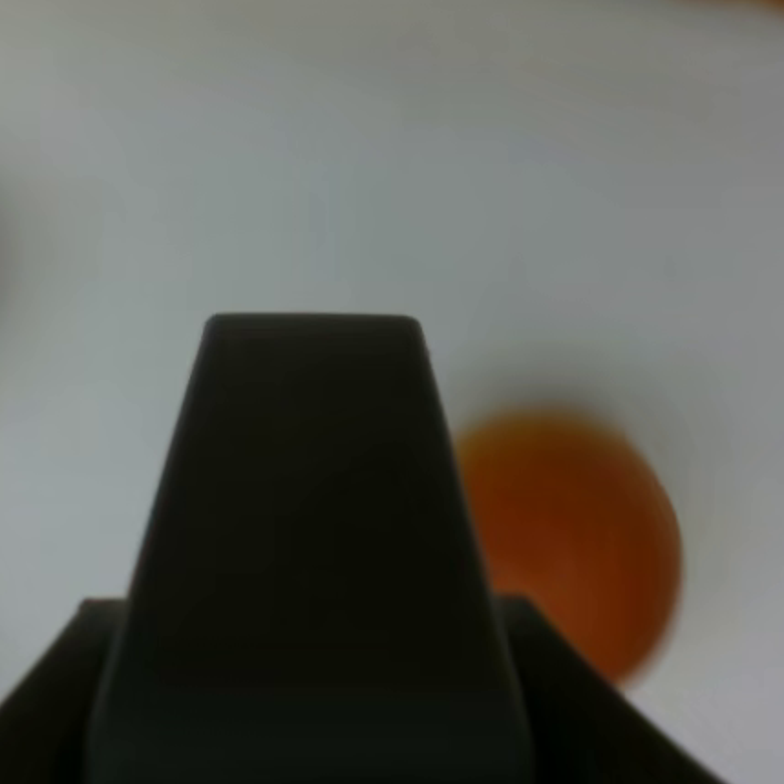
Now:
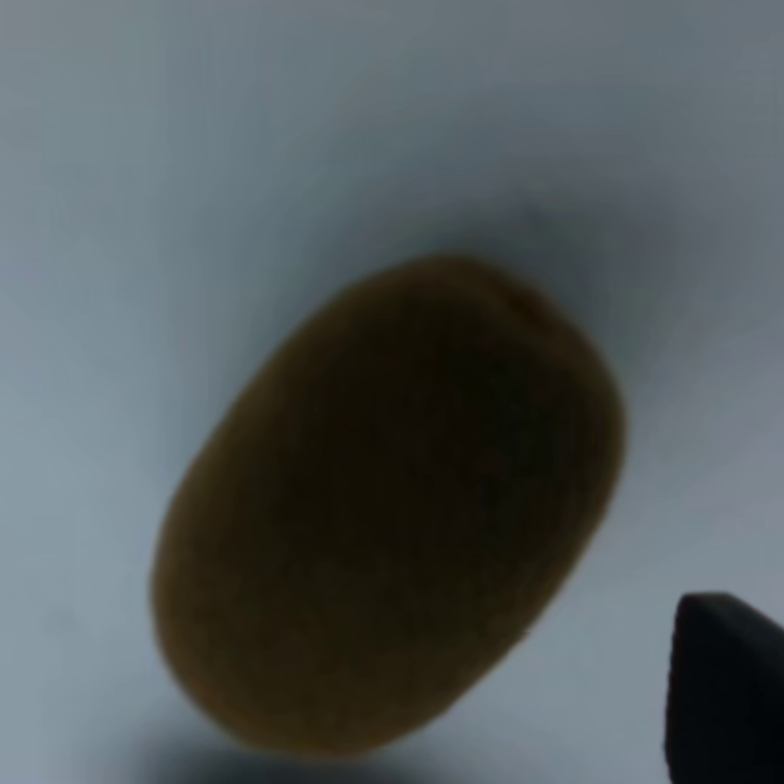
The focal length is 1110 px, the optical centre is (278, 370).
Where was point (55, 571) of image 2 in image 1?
out of view
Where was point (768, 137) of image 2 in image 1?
[0, 64]
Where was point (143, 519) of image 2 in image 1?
out of view
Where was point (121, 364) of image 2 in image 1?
out of view
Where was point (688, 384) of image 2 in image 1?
out of view
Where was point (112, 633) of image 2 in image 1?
out of view
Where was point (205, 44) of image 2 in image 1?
out of view
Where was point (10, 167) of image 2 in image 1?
out of view
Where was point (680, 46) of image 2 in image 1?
out of view
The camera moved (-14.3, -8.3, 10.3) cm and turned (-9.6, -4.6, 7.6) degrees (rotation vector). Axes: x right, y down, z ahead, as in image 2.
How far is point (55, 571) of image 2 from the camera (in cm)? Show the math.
Same point in image 1: out of view, so can't triangulate
Estimated depth ≈ 21.3 cm
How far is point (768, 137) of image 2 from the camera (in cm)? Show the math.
Same point in image 1: (0, 64)
Lens distortion: small
Without the rotation = (0, 64) rotated by (9.6, 4.6, -7.6) degrees = (27, -103)
Shift in x = 27 − 768 = -741 px
Pixels from centre = 27 − 278 = -251 px
Depth = (focal length × move right − pixels from centre × move ahead) ÷ shift = (1110 × (-14.3) − (-251) × 10.3) ÷ (-741) = (-15873 − (-2585.3)) ÷ (-741) = -13287.7 ÷ (-741) = 17.9 cm
